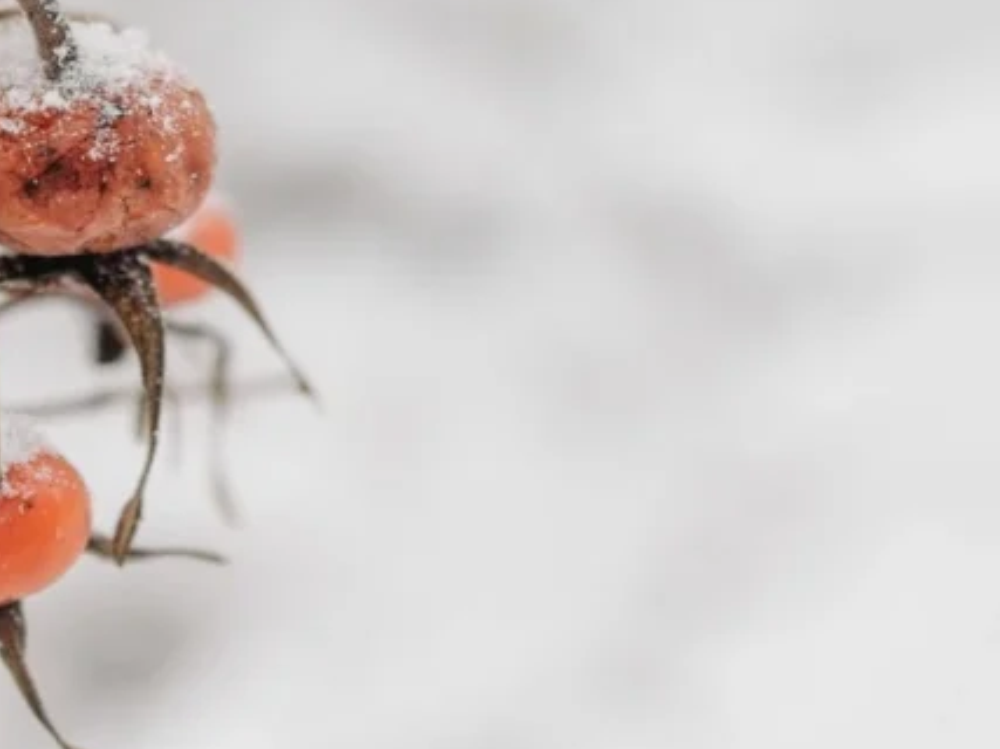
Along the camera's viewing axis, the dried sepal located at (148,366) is 12.5 cm out.
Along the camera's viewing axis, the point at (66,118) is 12.5 cm out.
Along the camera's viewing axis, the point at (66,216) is 12.6 cm out.
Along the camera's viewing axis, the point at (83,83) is 12.9 cm out.
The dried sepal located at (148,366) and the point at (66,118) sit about 1.9 cm from each other.
